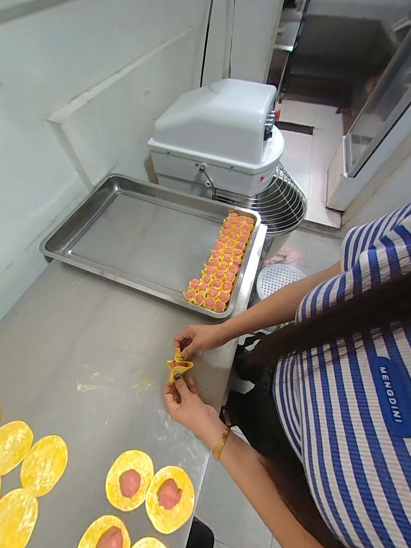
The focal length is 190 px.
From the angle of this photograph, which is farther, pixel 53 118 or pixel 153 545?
pixel 53 118

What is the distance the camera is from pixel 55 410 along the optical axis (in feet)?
1.362

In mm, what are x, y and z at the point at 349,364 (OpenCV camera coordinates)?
(123, 77, 165)

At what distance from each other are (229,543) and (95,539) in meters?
0.914

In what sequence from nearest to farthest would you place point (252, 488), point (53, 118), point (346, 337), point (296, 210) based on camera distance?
point (346, 337), point (252, 488), point (53, 118), point (296, 210)

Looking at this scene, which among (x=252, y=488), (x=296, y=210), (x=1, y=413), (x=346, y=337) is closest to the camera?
(x=346, y=337)

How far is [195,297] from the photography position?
513mm

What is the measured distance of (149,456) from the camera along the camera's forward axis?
1.260 ft

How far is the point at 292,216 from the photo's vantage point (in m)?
0.878

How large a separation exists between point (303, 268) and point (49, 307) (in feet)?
5.110

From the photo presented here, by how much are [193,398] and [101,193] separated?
2.451 ft

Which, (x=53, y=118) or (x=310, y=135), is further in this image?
(x=310, y=135)

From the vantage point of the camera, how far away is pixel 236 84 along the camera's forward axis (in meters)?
0.734

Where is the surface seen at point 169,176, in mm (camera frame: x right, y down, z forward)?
(-165, -444, 876)

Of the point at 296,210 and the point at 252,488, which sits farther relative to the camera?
the point at 296,210

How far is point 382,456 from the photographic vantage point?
128 millimetres

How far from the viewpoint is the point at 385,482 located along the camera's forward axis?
122 millimetres

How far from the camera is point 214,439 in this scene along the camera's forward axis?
1.051 feet

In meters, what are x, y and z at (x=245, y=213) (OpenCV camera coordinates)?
(0.132, -0.201, 0.642)

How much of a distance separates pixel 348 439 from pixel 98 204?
0.867 m

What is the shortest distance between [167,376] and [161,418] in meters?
0.080

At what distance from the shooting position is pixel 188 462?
0.381 metres

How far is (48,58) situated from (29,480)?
110.3 cm
